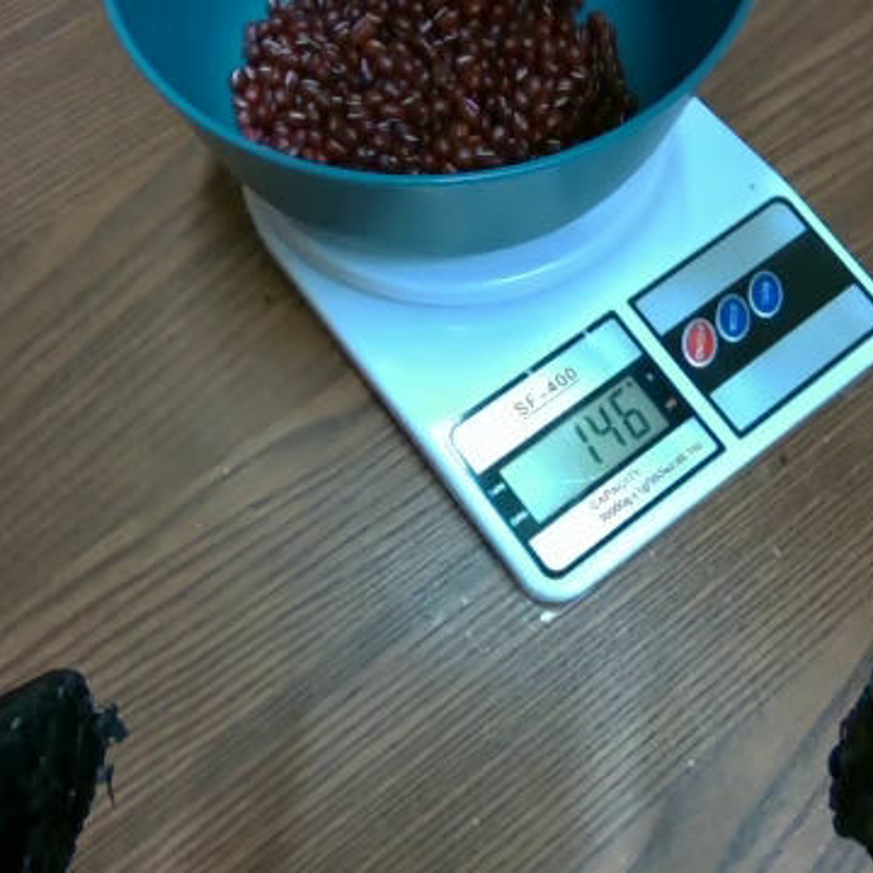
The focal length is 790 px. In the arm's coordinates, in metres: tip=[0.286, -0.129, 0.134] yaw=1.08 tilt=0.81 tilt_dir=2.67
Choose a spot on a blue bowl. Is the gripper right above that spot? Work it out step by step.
Blue bowl: pixel (469, 214)
Where the gripper would land: (489, 726)
Offset right in the image ≈ -0.005 m
Offset up in the image ≈ 0.114 m
Image right, in the arm's axes = (cos(yaw), sin(yaw)) = (cos(1.08), sin(1.08)) = (0.471, 0.882)
Image up, in the arm's axes = (-sin(yaw), cos(yaw)) = (-0.882, 0.471)
Move = offset right · image right + offset up · image up = -0.005 · (0.471, 0.882) + 0.114 · (-0.882, 0.471) = (-0.103, 0.049) m
New position = tip + move = (0.286, -0.129) + (-0.103, 0.049) = (0.183, -0.080) m
Length of the move = √((-0.103)² + 0.049²) = 0.114 m
Lined up (within 0.02 m)? 0.114 ≥ 0.02, so no
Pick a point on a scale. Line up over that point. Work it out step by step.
Scale: pixel (653, 335)
Where the gripper would land: (489, 726)
Offset right in the image ≈ 0.051 m
Offset up in the image ≈ 0.115 m
Image right, in the arm's axes = (cos(yaw), sin(yaw)) = (cos(1.08), sin(1.08)) = (0.471, 0.882)
Image up, in the arm's axes = (-sin(yaw), cos(yaw)) = (-0.882, 0.471)
Move = offset right · image right + offset up · image up = 0.051 · (0.471, 0.882) + 0.115 · (-0.882, 0.471) = (-0.077, 0.099) m
New position = tip + move = (0.286, -0.129) + (-0.077, 0.099) = (0.209, -0.030) m
Length of the move = √((-0.077)² + 0.099²) = 0.125 m
Lined up before moving (within 0.02 m)? 0.125 ≥ 0.02, so no
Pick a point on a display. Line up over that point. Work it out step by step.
Display: pixel (614, 425)
Where the gripper would land: (489, 726)
Offset right in the image ≈ 0.037 m
Offset up in the image ≈ 0.087 m
Image right, in the arm's axes = (cos(yaw), sin(yaw)) = (cos(1.08), sin(1.08)) = (0.471, 0.882)
Image up, in the arm's axes = (-sin(yaw), cos(yaw)) = (-0.882, 0.471)
Move = offset right · image right + offset up · image up = 0.037 · (0.471, 0.882) + 0.087 · (-0.882, 0.471) = (-0.059, 0.074) m
New position = tip + move = (0.286, -0.129) + (-0.059, 0.074) = (0.227, -0.055) m
Length of the move = √((-0.059)² + 0.074²) = 0.095 m
Lined up before moving (within 0.02 m)? 0.095 ≥ 0.02, so no
